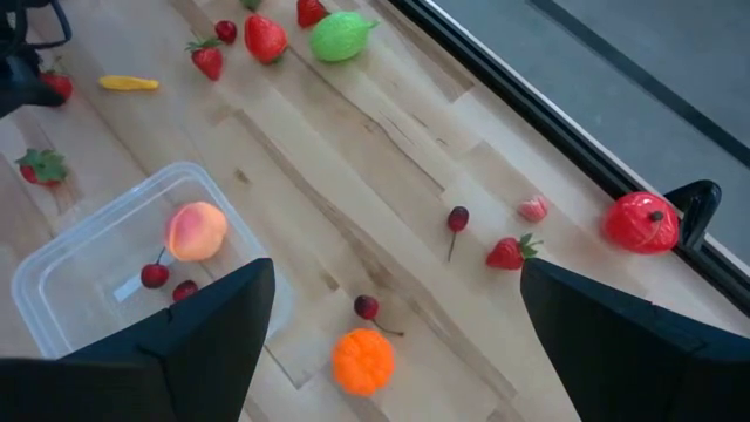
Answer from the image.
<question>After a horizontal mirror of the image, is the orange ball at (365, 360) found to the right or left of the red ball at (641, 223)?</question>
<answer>Right.</answer>
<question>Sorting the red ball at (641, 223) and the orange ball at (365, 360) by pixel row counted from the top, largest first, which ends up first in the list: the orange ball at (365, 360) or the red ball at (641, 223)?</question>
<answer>The orange ball.</answer>
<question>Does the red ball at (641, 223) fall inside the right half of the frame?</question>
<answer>Yes.</answer>
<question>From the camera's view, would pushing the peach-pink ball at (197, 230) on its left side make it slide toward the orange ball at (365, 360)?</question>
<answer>Yes.</answer>
